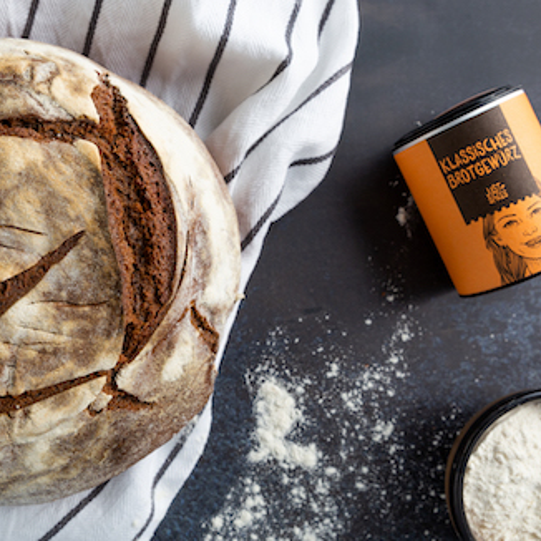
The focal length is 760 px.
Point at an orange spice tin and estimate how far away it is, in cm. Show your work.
Position in the image: (492, 191)
Edges: (452, 108), (533, 274)
Size in pixels = √((533 - 452)² + (274 - 108)²) = 185 px
Actual size ≈ 9.3 cm
Distance = focal length · actual size / size in pixels = 760 · 9.3 / 185 = 38.2 cm
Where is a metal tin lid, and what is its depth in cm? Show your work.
Position in the image: (457, 113)
Edges: (394, 146), (520, 87)
Size in pixels = √((520 - 394)² + (146 - 87)²) = 139 px
Actual size ≈ 6.9 cm
Distance = focal length · actual size / size in pixels = 760 · 6.9 / 139 = 37.7 cm
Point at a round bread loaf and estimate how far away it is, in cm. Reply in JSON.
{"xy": [2, 272], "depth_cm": 28.7}
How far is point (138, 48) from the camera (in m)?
0.38
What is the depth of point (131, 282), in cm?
29.9
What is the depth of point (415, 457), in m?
0.44
